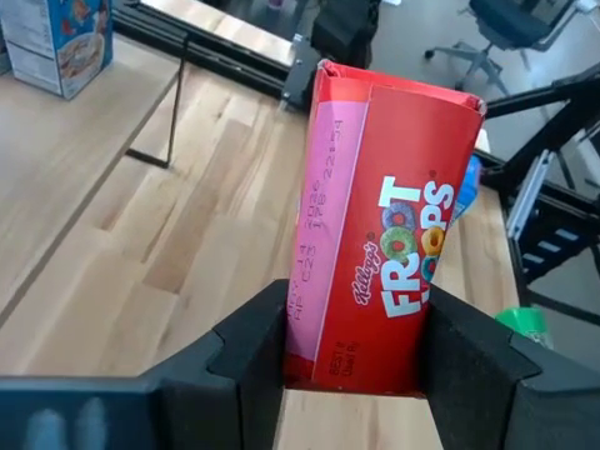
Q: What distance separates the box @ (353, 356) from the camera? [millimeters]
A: around 82 mm
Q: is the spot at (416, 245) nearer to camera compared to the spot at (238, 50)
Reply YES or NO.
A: YES
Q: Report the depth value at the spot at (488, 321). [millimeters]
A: around 77 mm
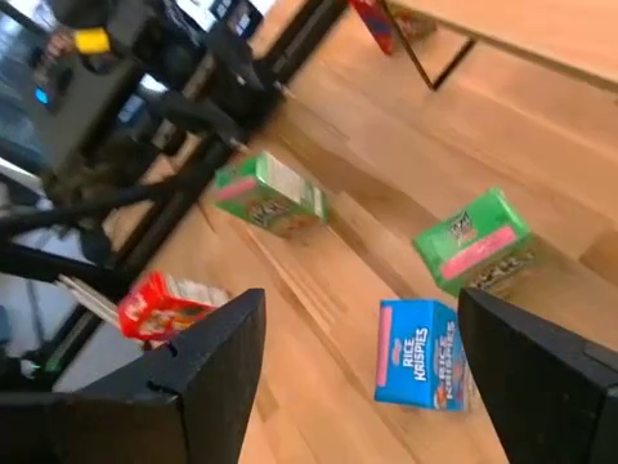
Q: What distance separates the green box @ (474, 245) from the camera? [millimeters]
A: around 277 mm
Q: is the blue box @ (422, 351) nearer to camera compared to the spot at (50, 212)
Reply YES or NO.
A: YES
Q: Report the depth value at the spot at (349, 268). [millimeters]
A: around 476 mm
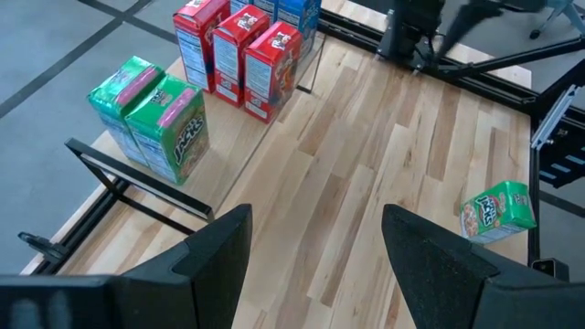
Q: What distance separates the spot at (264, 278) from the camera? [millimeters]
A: around 482 mm
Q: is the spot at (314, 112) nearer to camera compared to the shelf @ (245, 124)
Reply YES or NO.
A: NO
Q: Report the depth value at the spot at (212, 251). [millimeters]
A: around 68 mm
